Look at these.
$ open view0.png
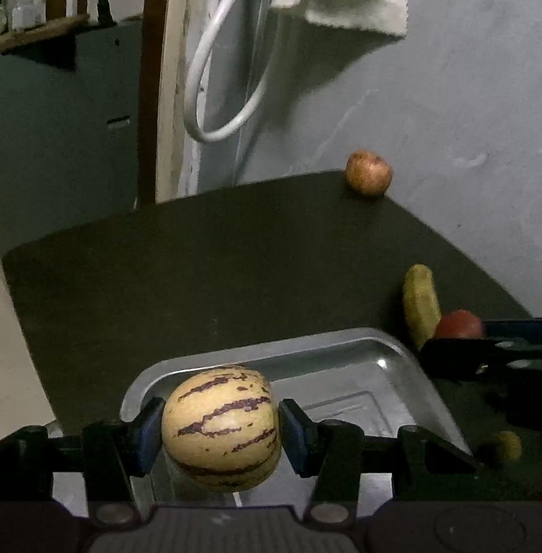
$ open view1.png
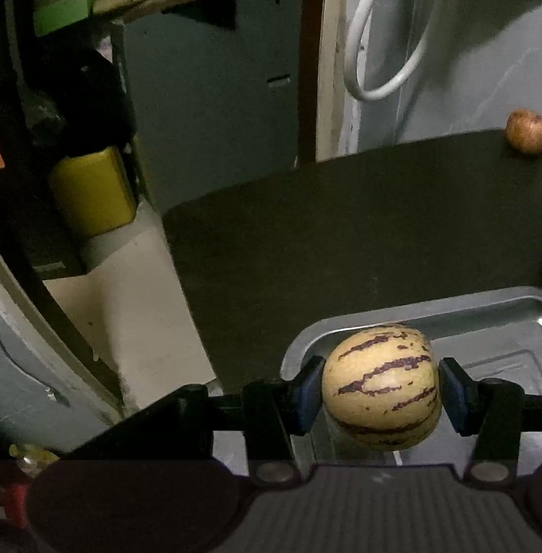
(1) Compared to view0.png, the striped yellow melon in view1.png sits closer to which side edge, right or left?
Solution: right
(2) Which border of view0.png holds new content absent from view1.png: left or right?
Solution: right
